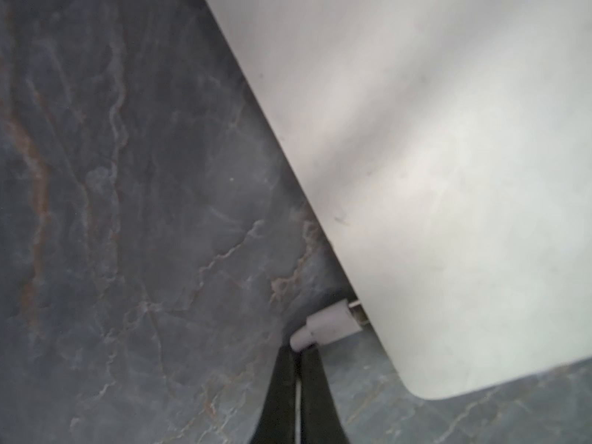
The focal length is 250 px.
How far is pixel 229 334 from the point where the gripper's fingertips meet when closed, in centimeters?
2.5

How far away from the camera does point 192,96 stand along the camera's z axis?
72 millimetres

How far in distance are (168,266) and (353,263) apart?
0.065 metres

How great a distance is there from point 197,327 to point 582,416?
0.145 m

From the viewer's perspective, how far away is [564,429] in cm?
9.6

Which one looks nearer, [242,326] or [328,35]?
[328,35]

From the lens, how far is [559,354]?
0.080 metres

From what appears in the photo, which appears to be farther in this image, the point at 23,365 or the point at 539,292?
the point at 23,365

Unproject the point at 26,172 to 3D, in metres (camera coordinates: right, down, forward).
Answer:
(-0.093, -0.016, 0.083)

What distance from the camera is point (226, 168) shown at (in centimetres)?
7.7

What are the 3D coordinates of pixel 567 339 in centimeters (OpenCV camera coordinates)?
(8.1, 3.3, 7.7)

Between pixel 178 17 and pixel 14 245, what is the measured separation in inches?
3.95

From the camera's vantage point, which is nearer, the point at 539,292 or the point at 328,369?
the point at 539,292

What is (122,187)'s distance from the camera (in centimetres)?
8.2

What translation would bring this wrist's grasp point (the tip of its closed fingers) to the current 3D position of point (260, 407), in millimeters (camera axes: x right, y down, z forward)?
(-13, 24, 10)

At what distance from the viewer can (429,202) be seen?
65 millimetres

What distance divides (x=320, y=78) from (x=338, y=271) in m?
0.055

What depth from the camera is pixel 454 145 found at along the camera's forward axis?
6.0 centimetres

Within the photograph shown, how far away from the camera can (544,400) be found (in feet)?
0.305

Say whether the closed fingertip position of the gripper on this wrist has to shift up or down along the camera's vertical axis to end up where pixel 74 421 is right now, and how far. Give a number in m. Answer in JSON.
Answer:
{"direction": "down", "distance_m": 0.042}

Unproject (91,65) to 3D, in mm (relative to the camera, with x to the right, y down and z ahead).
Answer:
(-60, -43, 71)

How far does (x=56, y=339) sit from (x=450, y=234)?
0.512 ft

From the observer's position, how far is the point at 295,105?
2.64 inches

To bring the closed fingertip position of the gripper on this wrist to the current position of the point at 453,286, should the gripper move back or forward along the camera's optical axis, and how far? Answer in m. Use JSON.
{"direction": "back", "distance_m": 0.023}

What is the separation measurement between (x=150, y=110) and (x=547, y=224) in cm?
11.1

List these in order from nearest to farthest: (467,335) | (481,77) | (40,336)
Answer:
(481,77), (467,335), (40,336)

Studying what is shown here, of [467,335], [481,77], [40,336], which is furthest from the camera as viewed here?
[40,336]
